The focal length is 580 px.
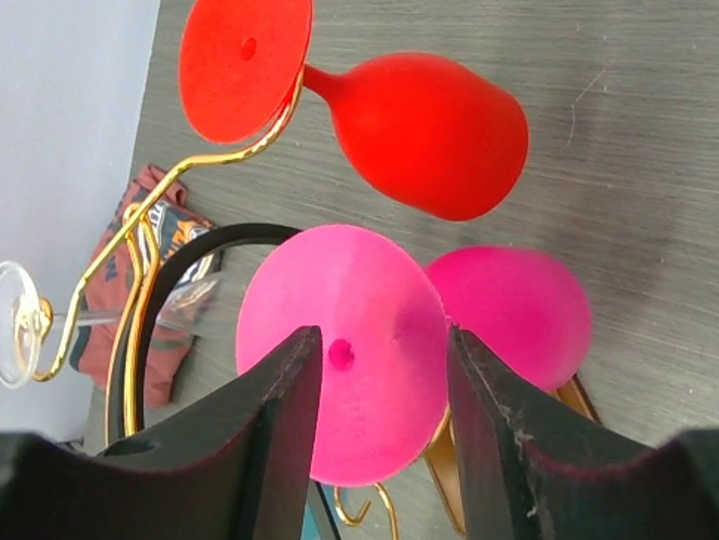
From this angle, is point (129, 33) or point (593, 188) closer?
point (593, 188)

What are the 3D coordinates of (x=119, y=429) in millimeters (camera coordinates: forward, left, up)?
(219, 89, -59)

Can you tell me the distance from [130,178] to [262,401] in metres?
0.719

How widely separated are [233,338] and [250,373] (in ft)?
1.709

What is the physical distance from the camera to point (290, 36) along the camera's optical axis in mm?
201

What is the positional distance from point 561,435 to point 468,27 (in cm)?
43.3

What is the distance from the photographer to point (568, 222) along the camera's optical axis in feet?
1.305

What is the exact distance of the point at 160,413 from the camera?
691mm

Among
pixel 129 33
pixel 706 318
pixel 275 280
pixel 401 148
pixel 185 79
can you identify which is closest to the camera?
pixel 275 280

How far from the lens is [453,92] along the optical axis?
0.274 m

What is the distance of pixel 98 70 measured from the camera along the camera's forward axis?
739mm

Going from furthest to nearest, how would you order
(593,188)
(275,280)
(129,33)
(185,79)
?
(129,33) → (593,188) → (185,79) → (275,280)

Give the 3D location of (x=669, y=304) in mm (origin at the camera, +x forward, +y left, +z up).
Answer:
(357, -197, -22)

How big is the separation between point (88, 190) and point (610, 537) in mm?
829

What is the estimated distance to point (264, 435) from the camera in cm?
8.4

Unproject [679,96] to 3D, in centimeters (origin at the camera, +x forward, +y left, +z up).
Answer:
(35.5, -20.3, 11.0)

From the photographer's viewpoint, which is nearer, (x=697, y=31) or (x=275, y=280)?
(x=275, y=280)

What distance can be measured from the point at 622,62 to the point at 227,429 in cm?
38.8

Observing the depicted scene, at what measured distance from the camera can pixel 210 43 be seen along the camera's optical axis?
0.747ft

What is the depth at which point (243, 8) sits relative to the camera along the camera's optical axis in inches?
8.52

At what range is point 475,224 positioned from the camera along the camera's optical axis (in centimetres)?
44.3

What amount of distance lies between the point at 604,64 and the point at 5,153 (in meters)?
0.654

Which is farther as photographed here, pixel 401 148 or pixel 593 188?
pixel 593 188
